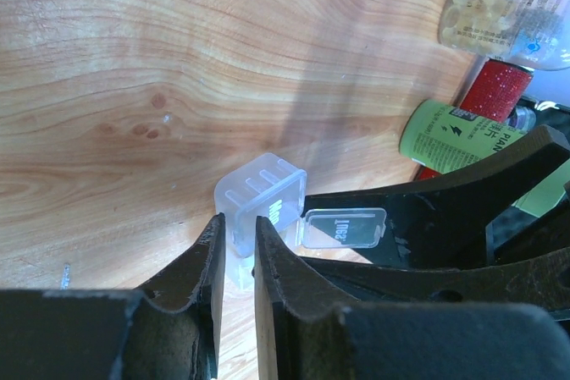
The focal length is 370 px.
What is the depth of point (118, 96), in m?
0.106
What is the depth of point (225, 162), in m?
0.154
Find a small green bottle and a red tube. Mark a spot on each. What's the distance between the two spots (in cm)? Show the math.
Small green bottle: at (453, 129), depth ≈ 26.4 cm
Red tube: at (499, 89), depth ≈ 31.9 cm
Offset in the image plane ≈ 8.5 cm
Depth offset = 31.9 − 26.4 = 5.5 cm
Distance = √(offset in the image plane² + depth offset²) = √(8.5² + 5.5²) = 10.1 cm
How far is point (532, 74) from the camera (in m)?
0.316
